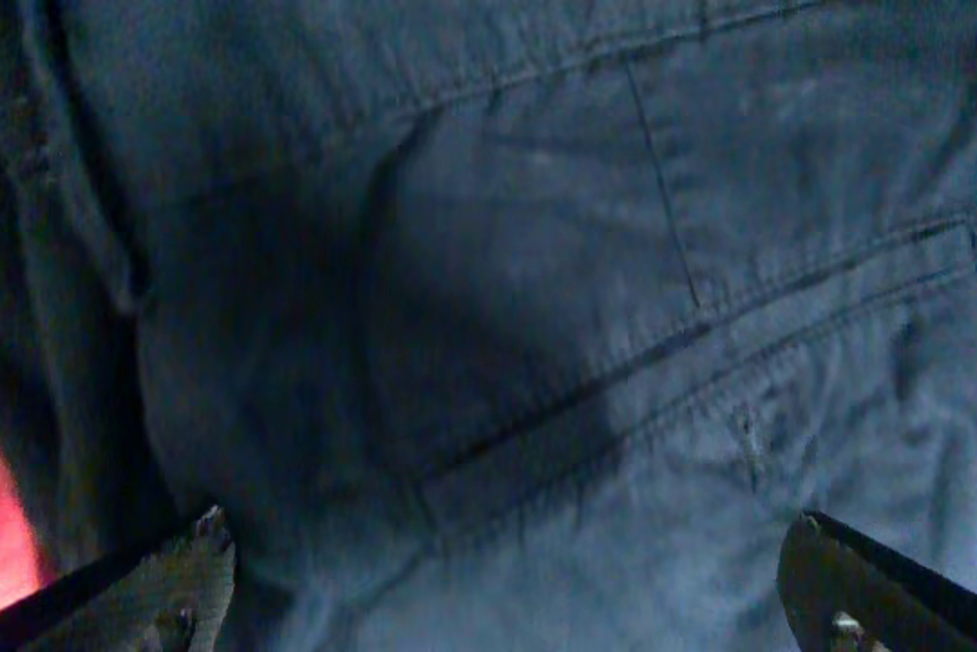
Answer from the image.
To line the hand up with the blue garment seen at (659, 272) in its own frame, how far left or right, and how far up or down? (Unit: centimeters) The sideways and vertical offset from the gripper's axis to the blue garment seen at (659, 272) is 3 centimeters right and 3 centimeters up.
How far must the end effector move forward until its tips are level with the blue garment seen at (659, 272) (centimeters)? It's 5 centimeters.
